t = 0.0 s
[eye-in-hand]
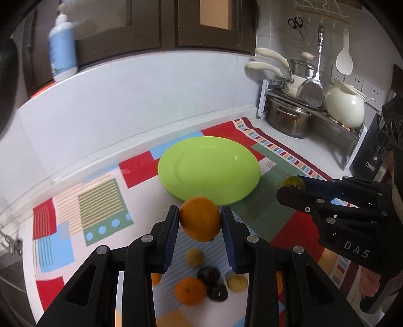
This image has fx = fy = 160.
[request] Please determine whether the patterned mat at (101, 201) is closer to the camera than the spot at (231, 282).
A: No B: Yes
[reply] A
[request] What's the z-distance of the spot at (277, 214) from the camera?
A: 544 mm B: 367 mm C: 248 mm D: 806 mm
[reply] C
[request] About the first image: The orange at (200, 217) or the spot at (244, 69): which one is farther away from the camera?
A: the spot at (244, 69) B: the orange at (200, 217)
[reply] A
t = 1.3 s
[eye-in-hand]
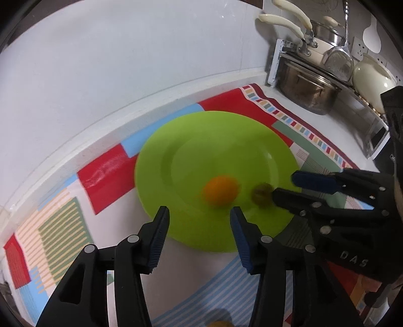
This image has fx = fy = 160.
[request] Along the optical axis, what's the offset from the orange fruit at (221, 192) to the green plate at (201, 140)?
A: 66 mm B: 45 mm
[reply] A
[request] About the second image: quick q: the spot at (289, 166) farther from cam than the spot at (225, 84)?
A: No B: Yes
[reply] A
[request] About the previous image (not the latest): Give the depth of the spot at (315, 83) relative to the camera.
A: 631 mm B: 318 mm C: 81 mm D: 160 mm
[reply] B
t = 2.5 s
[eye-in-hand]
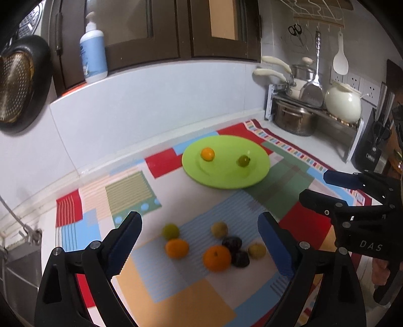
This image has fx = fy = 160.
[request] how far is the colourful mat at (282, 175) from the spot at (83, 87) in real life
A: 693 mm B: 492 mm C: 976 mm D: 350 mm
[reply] B
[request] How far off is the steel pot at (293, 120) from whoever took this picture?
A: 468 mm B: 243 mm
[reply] A
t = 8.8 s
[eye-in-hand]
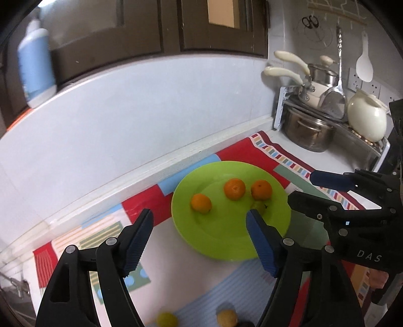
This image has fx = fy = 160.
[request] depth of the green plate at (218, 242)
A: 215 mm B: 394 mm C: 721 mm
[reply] A
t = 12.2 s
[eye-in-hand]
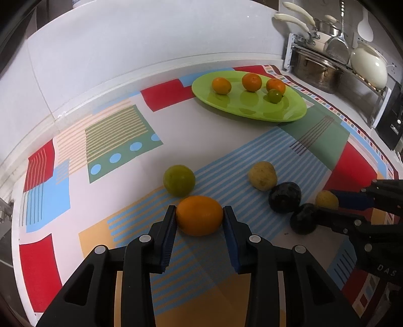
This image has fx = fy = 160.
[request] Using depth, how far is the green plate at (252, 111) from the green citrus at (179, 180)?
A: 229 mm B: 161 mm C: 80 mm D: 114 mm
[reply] B
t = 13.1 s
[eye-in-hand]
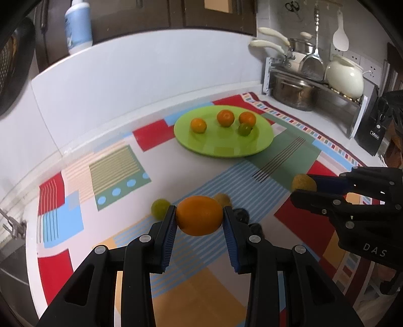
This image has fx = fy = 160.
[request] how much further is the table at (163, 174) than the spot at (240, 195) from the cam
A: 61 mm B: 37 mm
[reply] B
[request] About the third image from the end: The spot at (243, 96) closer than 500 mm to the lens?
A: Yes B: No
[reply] A
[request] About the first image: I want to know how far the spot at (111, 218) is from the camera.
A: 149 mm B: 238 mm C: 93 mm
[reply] B
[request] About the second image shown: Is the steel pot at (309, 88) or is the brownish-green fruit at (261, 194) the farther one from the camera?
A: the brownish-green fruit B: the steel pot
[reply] B
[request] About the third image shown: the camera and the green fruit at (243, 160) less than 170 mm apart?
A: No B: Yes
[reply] A
